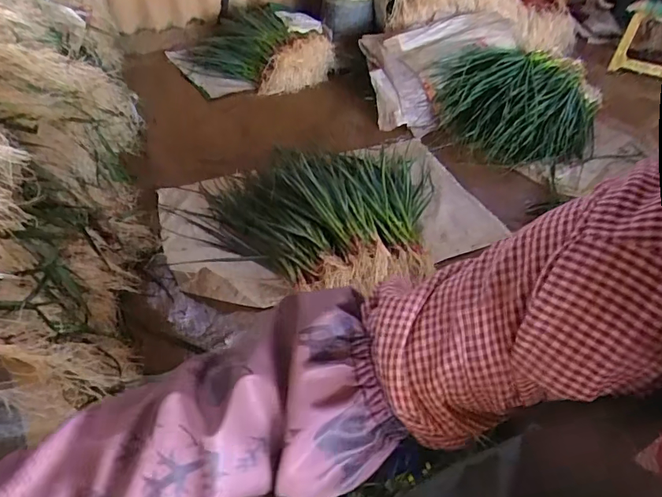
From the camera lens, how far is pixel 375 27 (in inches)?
63.50

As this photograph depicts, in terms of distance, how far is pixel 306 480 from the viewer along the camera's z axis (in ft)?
0.866

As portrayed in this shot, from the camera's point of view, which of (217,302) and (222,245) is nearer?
(217,302)

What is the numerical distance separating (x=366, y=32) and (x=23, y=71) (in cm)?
113.5

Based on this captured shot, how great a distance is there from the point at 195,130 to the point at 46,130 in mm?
621

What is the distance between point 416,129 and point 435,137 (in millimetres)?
78

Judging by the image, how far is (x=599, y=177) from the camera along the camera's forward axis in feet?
4.195

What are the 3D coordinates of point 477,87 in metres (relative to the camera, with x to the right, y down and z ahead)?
(0.421, -0.462, 1.357)

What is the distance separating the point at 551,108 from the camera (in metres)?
1.347

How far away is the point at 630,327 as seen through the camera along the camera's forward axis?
0.631ft

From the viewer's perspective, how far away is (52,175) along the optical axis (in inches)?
34.52

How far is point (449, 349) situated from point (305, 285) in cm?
73.7

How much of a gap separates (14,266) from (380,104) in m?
1.187

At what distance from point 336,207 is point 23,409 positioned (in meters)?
0.786

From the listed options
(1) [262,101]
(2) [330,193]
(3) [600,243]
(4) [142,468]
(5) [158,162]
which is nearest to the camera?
(3) [600,243]

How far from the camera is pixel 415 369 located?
250 mm

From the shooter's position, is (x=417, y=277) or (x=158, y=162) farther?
(x=158, y=162)

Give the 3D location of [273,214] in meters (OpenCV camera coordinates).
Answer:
(-0.133, -0.078, 1.096)

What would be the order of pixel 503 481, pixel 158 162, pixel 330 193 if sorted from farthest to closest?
1. pixel 158 162
2. pixel 330 193
3. pixel 503 481

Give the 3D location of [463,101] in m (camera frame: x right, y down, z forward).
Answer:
(0.388, -0.432, 1.384)

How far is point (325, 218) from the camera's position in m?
1.049

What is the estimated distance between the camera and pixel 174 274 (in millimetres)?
1066

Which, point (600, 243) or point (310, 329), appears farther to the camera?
point (310, 329)
